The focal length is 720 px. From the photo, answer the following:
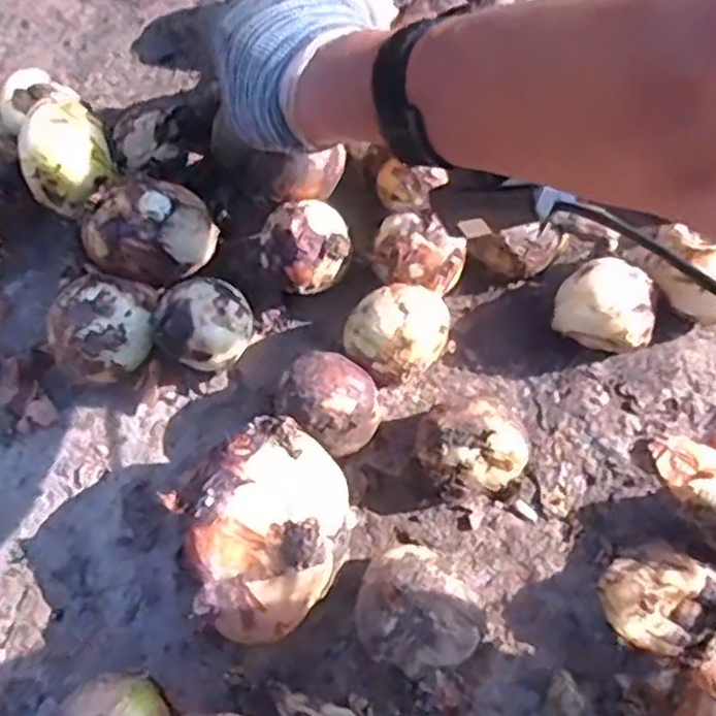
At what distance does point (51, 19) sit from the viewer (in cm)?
57.4

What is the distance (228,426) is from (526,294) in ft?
0.71

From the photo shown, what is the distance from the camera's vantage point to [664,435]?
449 mm

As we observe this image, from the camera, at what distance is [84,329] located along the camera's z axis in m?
0.43

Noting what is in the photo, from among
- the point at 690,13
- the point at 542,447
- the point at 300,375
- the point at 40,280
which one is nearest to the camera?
the point at 690,13

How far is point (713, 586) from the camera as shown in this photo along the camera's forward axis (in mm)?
391

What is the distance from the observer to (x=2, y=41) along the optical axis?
56.7 centimetres

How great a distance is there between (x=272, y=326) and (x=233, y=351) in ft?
0.15

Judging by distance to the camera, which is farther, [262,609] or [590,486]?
[590,486]

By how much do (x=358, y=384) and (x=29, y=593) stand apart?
0.762ft

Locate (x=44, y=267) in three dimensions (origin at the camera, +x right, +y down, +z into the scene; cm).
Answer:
(-22.3, -6.4, 51.3)

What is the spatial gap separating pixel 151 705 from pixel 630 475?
1.000 feet

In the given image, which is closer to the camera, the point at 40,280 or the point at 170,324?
the point at 170,324

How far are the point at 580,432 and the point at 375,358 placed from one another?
14.2cm

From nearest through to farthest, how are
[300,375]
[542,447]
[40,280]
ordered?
[300,375], [542,447], [40,280]

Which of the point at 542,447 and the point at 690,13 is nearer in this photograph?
the point at 690,13

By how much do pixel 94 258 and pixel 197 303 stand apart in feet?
0.25

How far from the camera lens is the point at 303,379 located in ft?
1.33

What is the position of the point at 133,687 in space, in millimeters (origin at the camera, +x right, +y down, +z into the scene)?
(-118, 173, 377)

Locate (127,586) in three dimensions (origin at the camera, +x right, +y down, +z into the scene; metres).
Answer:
(-0.136, 0.134, 0.423)

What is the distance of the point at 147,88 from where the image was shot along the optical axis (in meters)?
0.55

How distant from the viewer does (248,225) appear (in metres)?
0.51

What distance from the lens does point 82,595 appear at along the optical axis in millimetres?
423
